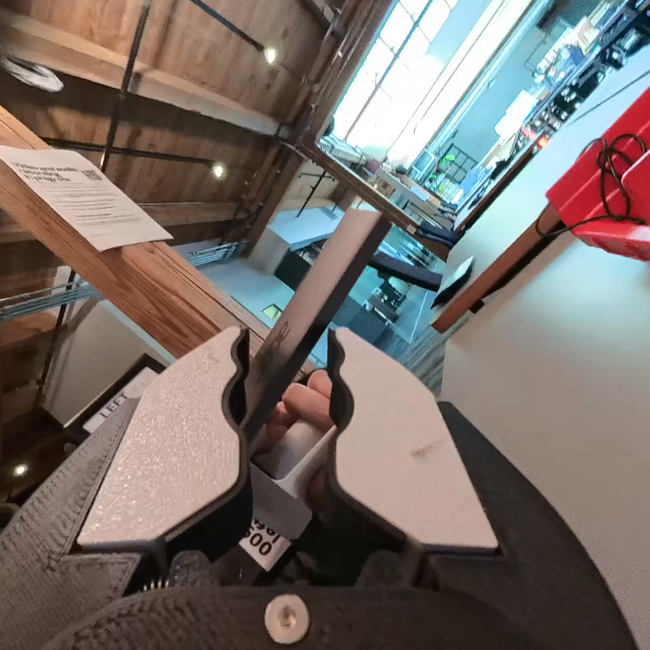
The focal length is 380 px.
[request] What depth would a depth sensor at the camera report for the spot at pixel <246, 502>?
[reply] 7.2 cm
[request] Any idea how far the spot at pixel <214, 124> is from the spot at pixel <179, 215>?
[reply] 102.8 cm
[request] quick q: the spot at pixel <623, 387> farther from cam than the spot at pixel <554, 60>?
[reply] Nope
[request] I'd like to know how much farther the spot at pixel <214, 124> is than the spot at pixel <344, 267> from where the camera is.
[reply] 405.8 cm
